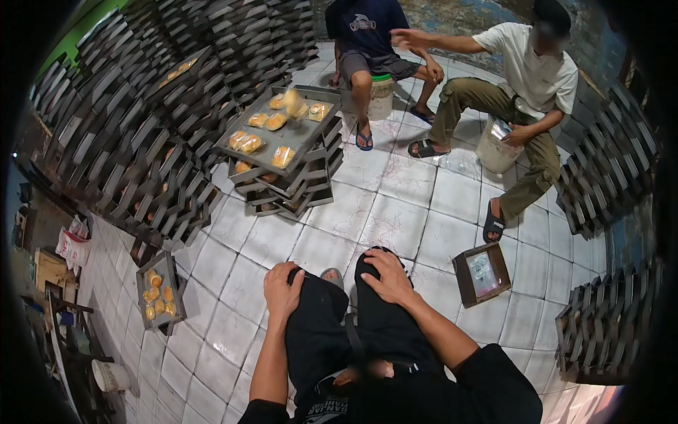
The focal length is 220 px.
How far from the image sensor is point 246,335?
951 mm

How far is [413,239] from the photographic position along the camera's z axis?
1.036 meters

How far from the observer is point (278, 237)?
3.780ft

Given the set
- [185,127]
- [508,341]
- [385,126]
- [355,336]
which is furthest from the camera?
[385,126]

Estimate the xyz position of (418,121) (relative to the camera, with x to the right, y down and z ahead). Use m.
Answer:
(0.586, -0.662, 1.397)

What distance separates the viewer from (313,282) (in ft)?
1.943

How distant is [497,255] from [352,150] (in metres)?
1.025

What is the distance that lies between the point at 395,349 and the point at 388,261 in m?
0.221

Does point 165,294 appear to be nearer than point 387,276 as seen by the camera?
No

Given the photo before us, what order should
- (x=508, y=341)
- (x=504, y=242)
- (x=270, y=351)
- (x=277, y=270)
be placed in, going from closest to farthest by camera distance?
1. (x=270, y=351)
2. (x=277, y=270)
3. (x=508, y=341)
4. (x=504, y=242)

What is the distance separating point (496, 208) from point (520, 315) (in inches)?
23.60

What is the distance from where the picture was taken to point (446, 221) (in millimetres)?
1048

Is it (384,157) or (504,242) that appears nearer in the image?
(504,242)

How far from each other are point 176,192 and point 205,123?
1.753 feet

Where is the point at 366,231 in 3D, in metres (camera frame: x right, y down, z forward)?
(0.143, 0.093, 1.091)

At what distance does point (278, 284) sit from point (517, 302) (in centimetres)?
113.7

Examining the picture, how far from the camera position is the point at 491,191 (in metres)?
1.074

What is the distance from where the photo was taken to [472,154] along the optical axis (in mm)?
1194

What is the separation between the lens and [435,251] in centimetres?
98.8

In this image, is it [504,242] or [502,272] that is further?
[504,242]

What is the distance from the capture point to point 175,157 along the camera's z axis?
0.852 metres

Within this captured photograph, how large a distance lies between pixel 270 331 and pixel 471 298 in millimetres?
785

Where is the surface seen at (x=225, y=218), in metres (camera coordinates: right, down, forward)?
(-0.712, 0.034, 1.248)
